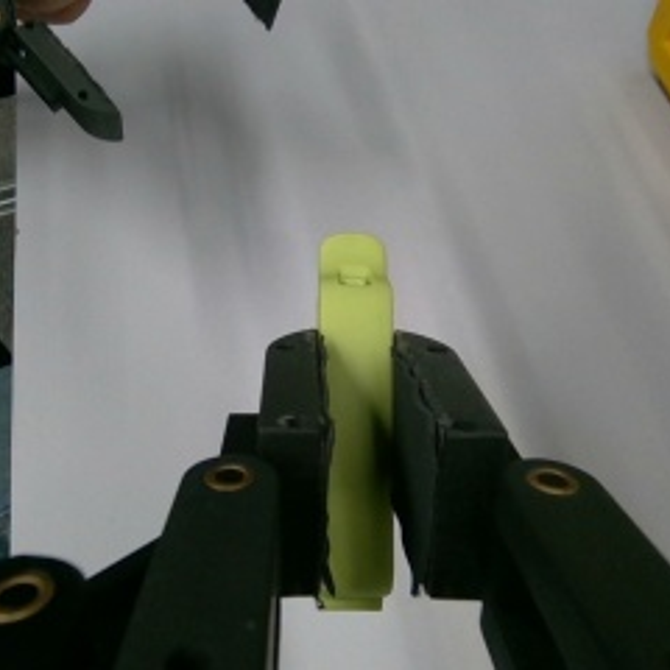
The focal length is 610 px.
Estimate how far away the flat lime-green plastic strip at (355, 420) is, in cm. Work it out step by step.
Actual size ~ 5.8 cm
Endpoints: (355, 233), (355, 609)
Apparent size = 609 - 233 = 376 px
Distance = focal length * actual size / apparent size = 610 * 5.8 / 376 = 9.4 cm
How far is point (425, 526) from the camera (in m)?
0.075
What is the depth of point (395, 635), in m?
0.207
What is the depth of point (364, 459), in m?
0.090
